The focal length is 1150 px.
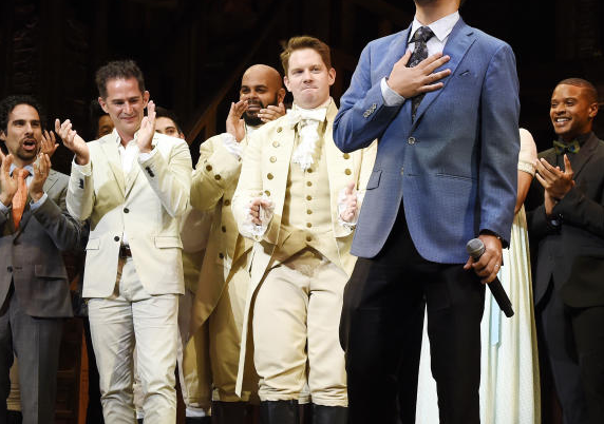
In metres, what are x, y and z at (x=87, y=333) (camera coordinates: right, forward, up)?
(-1.10, 5.92, -0.63)

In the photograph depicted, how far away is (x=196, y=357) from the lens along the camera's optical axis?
4935 mm

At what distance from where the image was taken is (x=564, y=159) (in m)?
4.61

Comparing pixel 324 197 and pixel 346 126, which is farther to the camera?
pixel 324 197

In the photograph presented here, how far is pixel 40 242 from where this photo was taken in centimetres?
490

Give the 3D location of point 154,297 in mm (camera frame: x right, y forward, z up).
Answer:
(-576, 4516, -337)

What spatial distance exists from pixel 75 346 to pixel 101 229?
84.3 inches

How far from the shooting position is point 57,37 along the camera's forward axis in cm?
878

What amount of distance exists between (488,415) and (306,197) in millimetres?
1101

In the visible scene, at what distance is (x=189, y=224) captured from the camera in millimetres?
5193

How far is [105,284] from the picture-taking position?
455 centimetres

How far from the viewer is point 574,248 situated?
4516mm

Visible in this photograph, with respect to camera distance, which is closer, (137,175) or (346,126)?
(346,126)

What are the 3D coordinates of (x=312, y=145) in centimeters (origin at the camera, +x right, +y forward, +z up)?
(4, 461, 27)

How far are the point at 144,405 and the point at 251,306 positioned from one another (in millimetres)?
572

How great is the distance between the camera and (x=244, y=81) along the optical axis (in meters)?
5.16

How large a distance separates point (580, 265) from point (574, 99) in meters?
0.71

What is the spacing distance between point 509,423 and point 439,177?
1.57 meters

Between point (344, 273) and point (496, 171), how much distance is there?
147 cm

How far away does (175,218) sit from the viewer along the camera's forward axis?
465 centimetres
